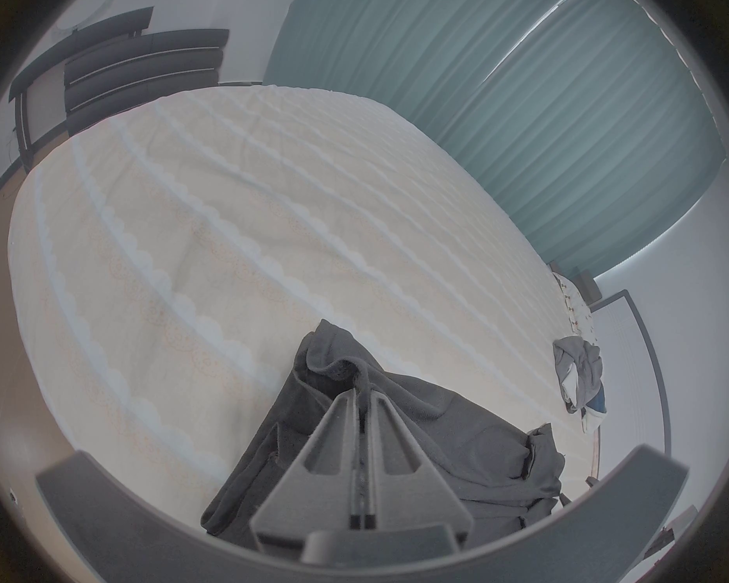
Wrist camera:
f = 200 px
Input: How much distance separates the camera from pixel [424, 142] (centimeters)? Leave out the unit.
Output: 77.0
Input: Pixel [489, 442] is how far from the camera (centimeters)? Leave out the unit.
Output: 19.9
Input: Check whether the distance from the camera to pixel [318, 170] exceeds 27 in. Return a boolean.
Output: False
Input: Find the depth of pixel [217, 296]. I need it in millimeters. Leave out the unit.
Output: 141
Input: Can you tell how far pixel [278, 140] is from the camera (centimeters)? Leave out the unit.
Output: 27.3
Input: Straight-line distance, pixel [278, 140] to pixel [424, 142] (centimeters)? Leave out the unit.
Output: 76.9
